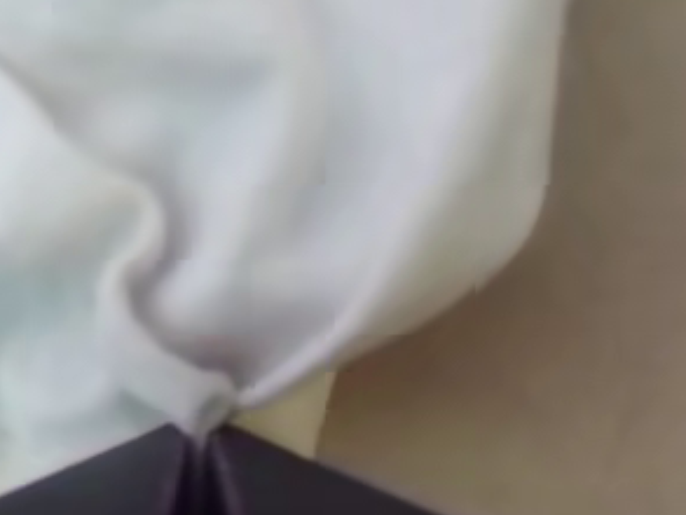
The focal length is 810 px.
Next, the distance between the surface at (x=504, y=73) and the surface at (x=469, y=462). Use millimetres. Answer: Approximately 63 millimeters
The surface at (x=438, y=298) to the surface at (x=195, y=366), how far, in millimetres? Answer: Approximately 36 millimeters
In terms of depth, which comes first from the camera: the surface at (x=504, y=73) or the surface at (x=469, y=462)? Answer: The surface at (x=504, y=73)
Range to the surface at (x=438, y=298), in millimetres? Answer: Approximately 117 millimeters
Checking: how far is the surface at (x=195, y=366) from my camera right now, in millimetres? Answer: Approximately 113 millimeters
